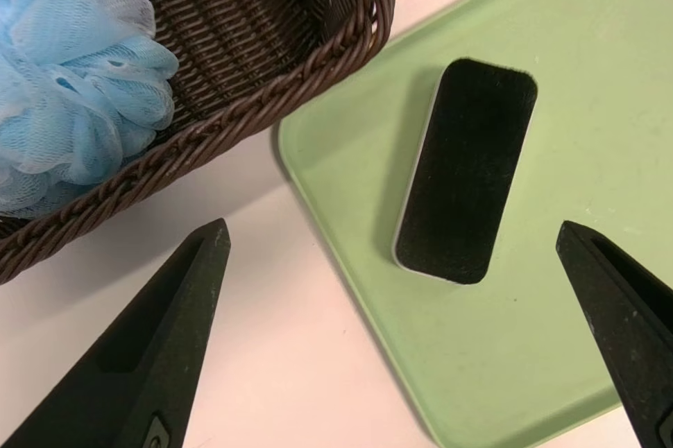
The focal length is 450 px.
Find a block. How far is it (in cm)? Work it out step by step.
Location: (465, 171)
Opposite edges: (433, 277), (494, 65)
Size in the image = sqrt((494 - 433)**2 + (277 - 65)**2) = 221 px
Actual size ~ 12.6 cm
Depth = focal length * actual size / size in the image = 450 * 12.6 / 221 = 25.7 cm
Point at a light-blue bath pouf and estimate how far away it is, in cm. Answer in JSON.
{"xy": [21, 101], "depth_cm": 19.3}
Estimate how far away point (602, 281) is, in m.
0.10
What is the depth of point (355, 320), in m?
0.30
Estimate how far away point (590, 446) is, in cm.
29.0
